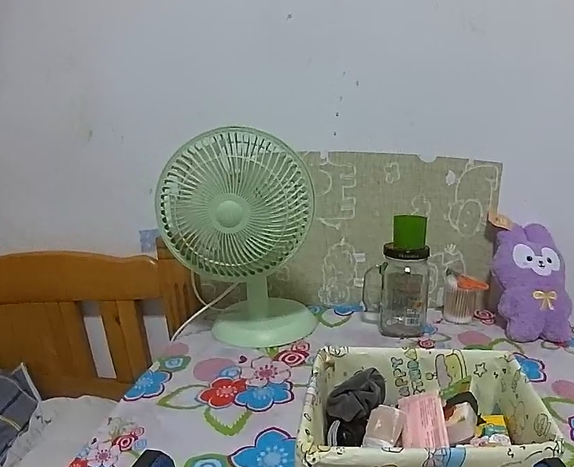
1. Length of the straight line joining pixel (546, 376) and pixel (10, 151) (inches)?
About 45 in.
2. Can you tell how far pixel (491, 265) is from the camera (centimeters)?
Roughly 68 cm from the viewpoint.
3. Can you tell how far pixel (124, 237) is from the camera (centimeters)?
About 82 cm from the camera.
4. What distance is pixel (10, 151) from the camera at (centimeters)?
Pixel (10, 151) sits about 83 cm away.
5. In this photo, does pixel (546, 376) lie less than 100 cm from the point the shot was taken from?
Yep
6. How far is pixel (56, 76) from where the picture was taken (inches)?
About 31 in from the camera.
